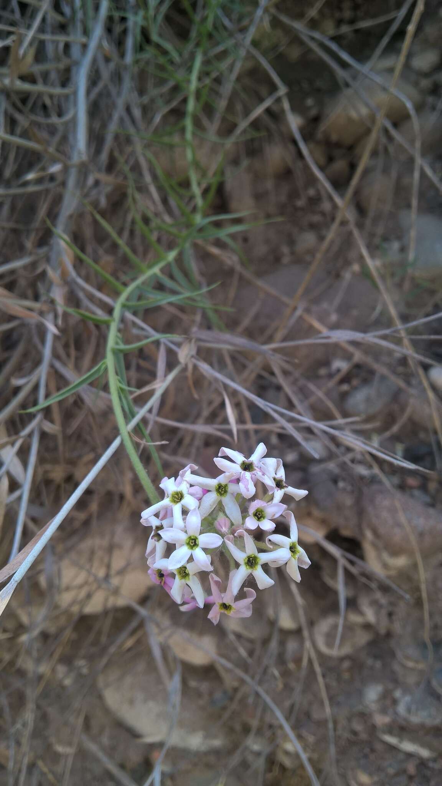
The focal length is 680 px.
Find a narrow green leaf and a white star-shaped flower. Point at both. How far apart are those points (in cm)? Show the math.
Narrow green leaf: at (71, 387), depth ≈ 21.0 cm
White star-shaped flower: at (289, 549), depth ≈ 17.5 cm
Gap across the image ≈ 7.6 cm
Depth gap = 21.0 - 17.5 = 3.5 cm
Distance = √(gap across the image² + depth gap²) = √(7.6² + 3.5²) = 8.4 cm
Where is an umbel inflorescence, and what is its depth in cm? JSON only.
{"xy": [223, 532], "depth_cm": 17.1}
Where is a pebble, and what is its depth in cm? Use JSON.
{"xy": [152, 704], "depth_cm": 34.4}
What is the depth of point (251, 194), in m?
0.383
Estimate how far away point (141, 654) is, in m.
0.345
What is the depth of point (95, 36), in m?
0.305
